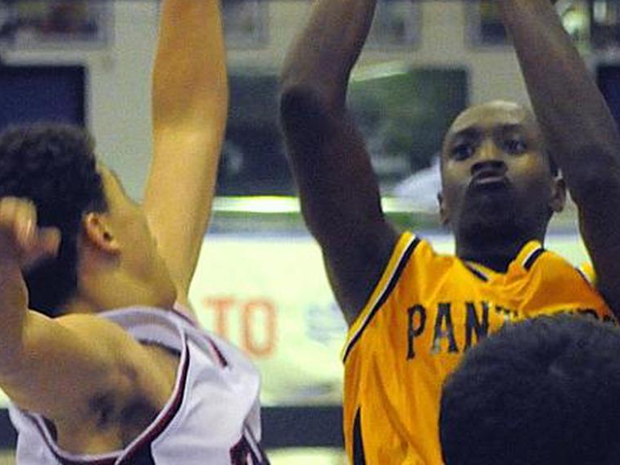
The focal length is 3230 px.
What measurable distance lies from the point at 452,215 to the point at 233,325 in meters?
4.16

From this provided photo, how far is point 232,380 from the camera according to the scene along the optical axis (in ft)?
13.5

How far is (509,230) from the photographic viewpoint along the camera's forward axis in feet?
17.4

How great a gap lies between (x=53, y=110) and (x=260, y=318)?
8.53 m

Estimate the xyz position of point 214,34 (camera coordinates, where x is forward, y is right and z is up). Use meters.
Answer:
(5.07, -0.15, 0.31)

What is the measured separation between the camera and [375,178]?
514cm

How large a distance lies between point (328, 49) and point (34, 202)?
1.37m

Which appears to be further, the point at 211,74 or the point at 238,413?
the point at 211,74

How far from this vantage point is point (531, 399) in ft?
8.87

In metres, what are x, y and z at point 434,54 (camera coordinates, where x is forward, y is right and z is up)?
(18.19, 0.70, 1.00)

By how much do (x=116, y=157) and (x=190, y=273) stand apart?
1249 cm

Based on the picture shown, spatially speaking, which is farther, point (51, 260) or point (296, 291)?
point (296, 291)

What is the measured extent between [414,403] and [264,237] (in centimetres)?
472

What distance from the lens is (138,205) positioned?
438 cm

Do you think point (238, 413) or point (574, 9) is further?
point (574, 9)

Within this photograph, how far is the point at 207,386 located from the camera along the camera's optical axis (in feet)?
13.1

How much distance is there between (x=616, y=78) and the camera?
18.3 meters

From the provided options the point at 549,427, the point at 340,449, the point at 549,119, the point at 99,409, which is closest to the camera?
the point at 549,427

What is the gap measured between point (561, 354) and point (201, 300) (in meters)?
6.84

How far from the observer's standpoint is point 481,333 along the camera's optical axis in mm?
5009

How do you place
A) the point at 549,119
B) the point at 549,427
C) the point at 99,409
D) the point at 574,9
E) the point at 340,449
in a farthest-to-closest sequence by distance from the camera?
the point at 574,9
the point at 340,449
the point at 549,119
the point at 99,409
the point at 549,427

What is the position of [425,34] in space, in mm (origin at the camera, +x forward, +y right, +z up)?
(18237, 653, 1118)

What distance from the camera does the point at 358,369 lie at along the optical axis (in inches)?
205
